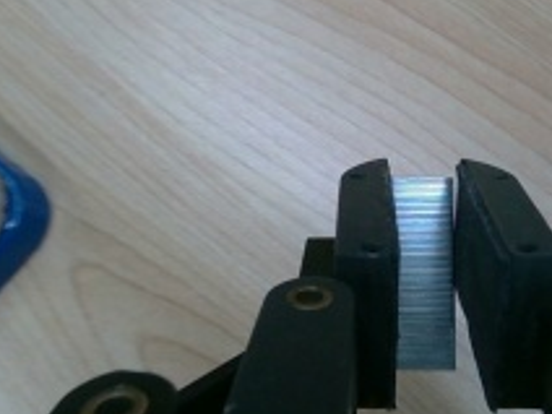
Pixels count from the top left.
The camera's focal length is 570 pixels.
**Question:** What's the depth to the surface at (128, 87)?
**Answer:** Around 17.6 cm.

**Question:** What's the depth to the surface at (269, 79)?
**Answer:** Around 16.8 cm.

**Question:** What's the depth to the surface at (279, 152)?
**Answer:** Around 16.1 cm.

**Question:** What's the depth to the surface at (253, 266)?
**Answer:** Around 15.4 cm.

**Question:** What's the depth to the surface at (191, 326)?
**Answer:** Around 15.4 cm.

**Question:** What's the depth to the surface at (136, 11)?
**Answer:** Around 18.2 cm.

